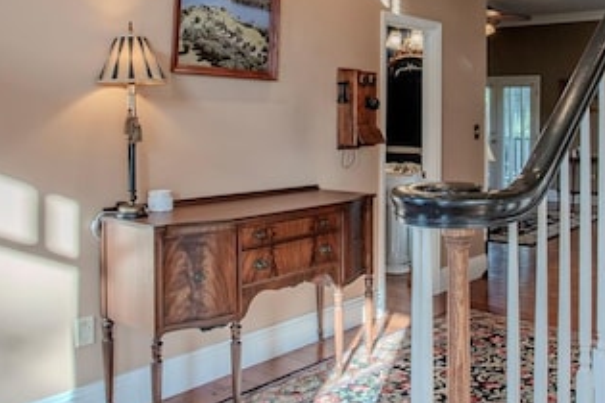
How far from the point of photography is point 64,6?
268 cm

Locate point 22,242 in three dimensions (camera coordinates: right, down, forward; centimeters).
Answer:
(-106, 14, 268)

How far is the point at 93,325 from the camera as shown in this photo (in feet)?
9.63

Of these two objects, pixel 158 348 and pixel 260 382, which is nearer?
pixel 158 348

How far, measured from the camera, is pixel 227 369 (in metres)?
3.42

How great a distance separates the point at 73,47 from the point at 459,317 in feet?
7.09

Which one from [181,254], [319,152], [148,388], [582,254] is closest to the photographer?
[582,254]

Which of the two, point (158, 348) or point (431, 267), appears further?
point (158, 348)

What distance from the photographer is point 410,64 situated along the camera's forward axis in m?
5.24

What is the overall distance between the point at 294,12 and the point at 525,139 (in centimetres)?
636

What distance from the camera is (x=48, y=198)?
273 centimetres

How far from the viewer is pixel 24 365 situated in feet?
9.01

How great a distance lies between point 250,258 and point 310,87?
127cm

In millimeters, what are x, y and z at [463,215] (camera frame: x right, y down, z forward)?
(264, 23, 1049)

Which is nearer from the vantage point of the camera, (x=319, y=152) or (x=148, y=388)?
(x=148, y=388)

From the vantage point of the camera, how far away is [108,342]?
290 centimetres

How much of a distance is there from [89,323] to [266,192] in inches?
41.7

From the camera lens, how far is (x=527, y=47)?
8.85m

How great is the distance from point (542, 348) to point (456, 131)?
3.61 metres

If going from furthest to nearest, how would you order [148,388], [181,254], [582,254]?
1. [148,388]
2. [181,254]
3. [582,254]

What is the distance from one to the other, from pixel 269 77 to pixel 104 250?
1.21 meters

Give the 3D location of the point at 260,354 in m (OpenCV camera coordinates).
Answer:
(-0.20, 0.78, 3.56)

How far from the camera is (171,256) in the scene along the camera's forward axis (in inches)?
103
